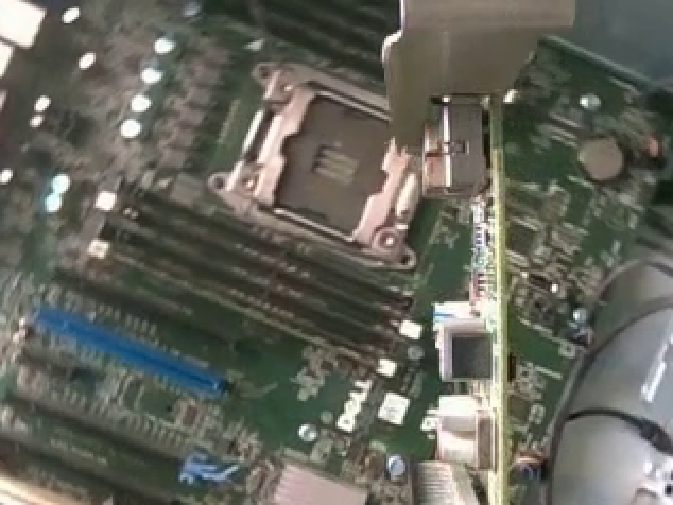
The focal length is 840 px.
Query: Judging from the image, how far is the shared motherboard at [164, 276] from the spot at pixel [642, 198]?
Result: 22.7 centimetres
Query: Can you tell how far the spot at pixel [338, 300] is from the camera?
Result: 39.2 centimetres
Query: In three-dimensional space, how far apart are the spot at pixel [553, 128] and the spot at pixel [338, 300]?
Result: 13.0 centimetres
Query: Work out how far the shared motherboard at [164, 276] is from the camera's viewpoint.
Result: 39.7 centimetres
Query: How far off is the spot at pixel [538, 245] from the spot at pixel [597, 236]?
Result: 2.9 centimetres
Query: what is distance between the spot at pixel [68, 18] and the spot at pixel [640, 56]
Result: 25.9 centimetres
